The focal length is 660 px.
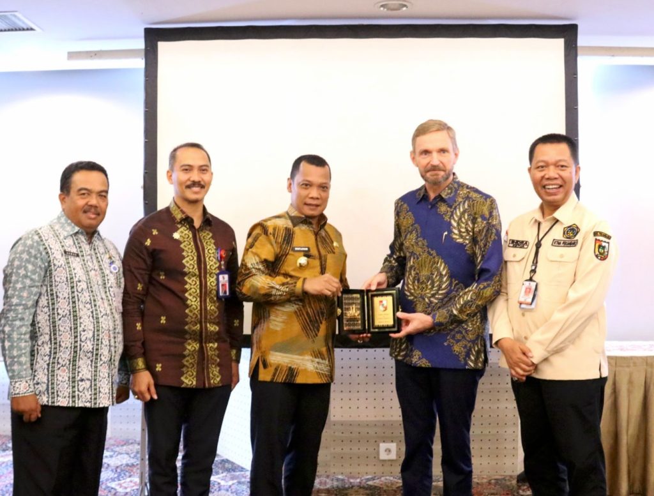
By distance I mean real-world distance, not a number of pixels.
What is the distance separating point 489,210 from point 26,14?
3.00m

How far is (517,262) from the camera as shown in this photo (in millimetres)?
2926

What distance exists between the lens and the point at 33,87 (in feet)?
18.7

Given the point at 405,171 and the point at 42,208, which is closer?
the point at 405,171

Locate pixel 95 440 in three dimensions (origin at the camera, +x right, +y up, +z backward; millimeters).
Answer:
(-953, -791, -2730)

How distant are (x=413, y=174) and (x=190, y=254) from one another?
5.67ft

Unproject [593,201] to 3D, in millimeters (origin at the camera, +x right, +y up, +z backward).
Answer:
(2043, 357, -5086)

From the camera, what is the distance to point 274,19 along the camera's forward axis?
412cm

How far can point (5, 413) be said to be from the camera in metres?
5.60

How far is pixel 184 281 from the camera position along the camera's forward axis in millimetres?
2900

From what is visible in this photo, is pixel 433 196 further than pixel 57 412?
Yes

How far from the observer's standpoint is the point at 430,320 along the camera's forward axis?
2.89 meters

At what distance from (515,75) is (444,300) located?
73.0 inches

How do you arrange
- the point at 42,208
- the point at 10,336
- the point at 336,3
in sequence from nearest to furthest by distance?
1. the point at 10,336
2. the point at 336,3
3. the point at 42,208

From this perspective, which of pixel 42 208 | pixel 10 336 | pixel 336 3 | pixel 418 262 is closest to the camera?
pixel 10 336

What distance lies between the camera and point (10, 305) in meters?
2.53

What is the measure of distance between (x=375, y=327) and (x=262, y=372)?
55cm

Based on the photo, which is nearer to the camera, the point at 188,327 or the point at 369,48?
the point at 188,327

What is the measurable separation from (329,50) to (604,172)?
240 cm

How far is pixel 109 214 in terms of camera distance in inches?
220

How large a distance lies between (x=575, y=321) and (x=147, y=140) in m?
2.73

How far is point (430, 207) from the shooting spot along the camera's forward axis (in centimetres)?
306

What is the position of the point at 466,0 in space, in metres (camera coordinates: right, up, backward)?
(0.81, 1.44, -3.86)
